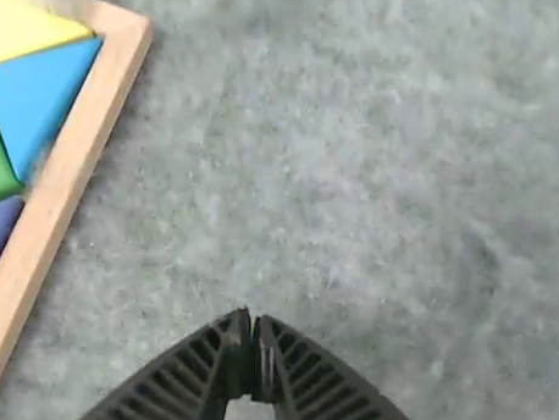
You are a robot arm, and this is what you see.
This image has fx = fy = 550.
> Pixel (116,393) vs pixel (443,355): is the first one nearer the camera?
yes
> What's the distance to pixel (366,158) from the camera position? Answer in centimeters. No need to be exact.
approx. 17 cm
> Does pixel (396,193) fall at a range of less than 35 cm from the camera?
yes
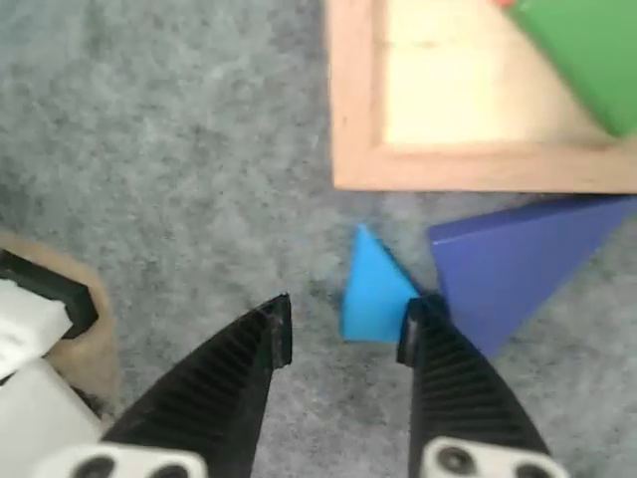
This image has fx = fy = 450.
> Pixel (492,76) vs pixel (515,348): is the first one nearer the camera?
yes
> What's the distance to pixel (52,60) from the camera position? Answer in centimeters. No need to be exact.
approx. 11 cm
> Does pixel (348,387) fall at a range of less than 7 cm from the camera?
no
